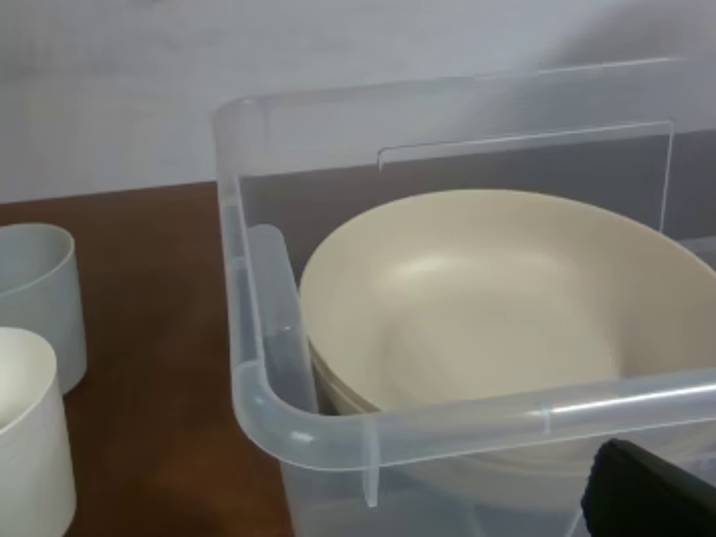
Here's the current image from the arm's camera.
Input: Would you say the spot at pixel column 349, row 166 or the spot at pixel column 430, row 515 is farther from the camera?
Output: That would be the spot at pixel column 349, row 166.
Input: The spot at pixel column 97, row 255 — depth (m)? Roughly is fine.
Output: I'd say 0.49 meters.
Input: Estimate how far from the lens the spot at pixel column 539, row 370 is. Use m. Roughly is fine.
Output: It's 0.34 meters away.
Input: distance the spot at pixel column 287, row 25 and the spot at pixel column 97, row 255
Use m. Roughly is fine.
Output: roughly 0.25 meters
